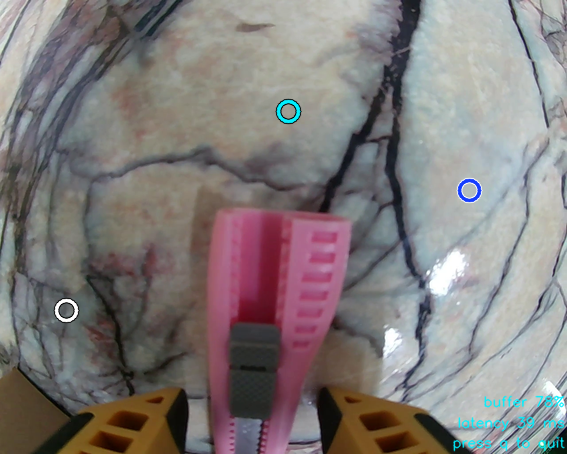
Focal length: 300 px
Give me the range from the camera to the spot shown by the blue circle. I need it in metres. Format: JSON {"result_m": 0.073}
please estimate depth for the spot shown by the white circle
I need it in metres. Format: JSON {"result_m": 0.098}
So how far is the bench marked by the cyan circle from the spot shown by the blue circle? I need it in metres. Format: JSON {"result_m": 0.061}
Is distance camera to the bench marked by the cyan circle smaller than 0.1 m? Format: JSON {"result": true}
